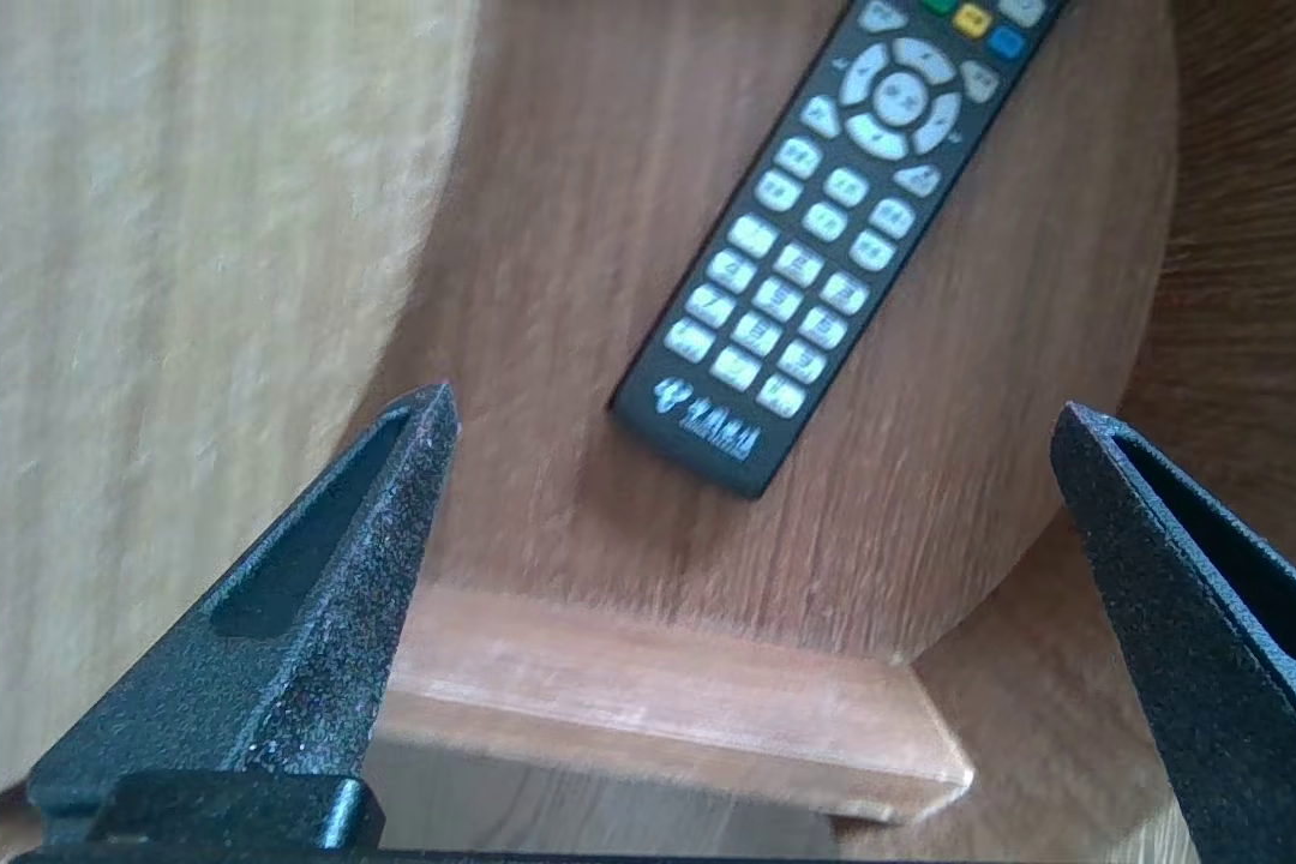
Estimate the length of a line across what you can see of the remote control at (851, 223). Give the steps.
Real span ≈ 4.8 cm
Edges: (753, 163), (907, 257)
Span in the image = √((907 − 753)² + (257 − 163)²) = 180 px
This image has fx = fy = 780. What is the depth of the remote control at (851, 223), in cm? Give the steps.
Distance = focal length × real span / span in the image = 780 × 4.8 / 180 = 20.8 cm
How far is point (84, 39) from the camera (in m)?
0.126
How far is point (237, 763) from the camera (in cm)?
6.3
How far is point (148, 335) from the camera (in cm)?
13.2
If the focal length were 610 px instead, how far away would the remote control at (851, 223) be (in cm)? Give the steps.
Distance = focal length × real span / span in the image = 610 × 4.8 / 180 = 16.3 cm
